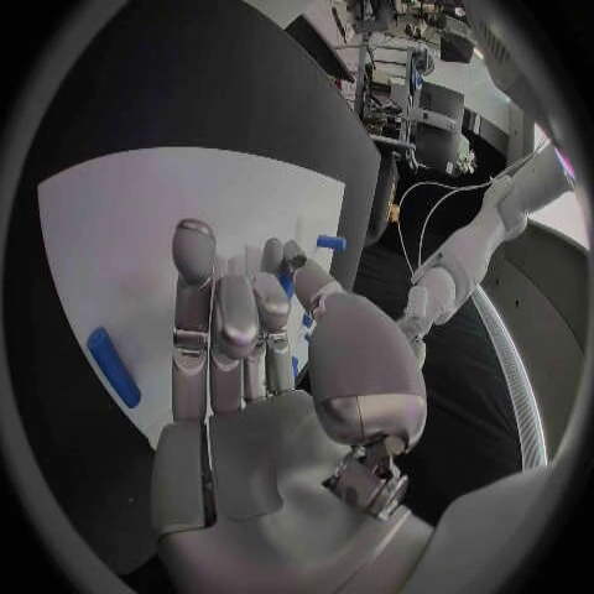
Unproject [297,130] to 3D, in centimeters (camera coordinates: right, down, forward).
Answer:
(0.6, -15.2, 15.4)

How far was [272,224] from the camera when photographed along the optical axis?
16.7 cm

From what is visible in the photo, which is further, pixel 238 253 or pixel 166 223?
pixel 238 253

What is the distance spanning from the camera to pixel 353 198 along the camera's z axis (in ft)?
1.218

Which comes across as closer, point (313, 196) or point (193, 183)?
point (193, 183)

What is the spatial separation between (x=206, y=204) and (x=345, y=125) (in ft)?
0.923

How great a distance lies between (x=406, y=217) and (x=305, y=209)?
303.5 centimetres

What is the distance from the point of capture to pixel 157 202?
75 millimetres

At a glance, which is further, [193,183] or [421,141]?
[421,141]

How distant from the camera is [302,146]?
17.0 cm

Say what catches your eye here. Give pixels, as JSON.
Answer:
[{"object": "capsule", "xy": [111, 366]}]

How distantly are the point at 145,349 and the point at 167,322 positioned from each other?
0.083ft

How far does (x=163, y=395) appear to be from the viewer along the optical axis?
0.114m

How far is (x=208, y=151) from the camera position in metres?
0.091

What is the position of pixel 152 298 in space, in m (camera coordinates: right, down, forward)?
(-0.096, 0.001, 0.090)

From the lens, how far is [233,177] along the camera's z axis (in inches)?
4.48

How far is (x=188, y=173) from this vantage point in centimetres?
8.5

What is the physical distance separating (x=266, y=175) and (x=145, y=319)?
14.0cm
